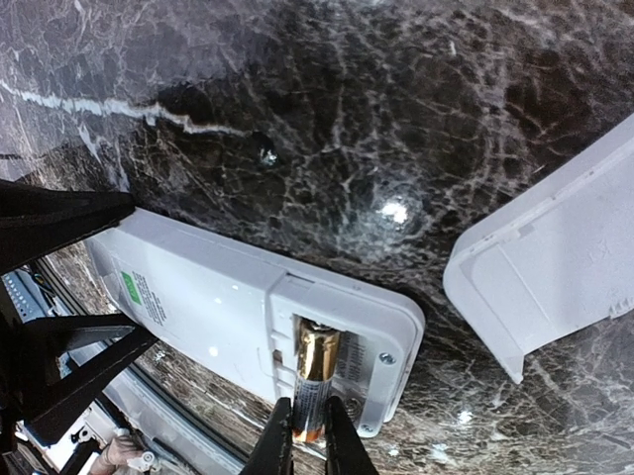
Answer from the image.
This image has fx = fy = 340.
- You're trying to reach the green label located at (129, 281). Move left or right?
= left
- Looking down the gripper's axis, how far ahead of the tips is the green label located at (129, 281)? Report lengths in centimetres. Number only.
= 3.4
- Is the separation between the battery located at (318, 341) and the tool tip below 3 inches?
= yes
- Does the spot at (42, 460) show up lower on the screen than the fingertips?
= yes
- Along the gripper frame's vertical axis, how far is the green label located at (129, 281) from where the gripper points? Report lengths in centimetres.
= 2.3 up
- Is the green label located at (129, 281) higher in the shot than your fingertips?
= yes
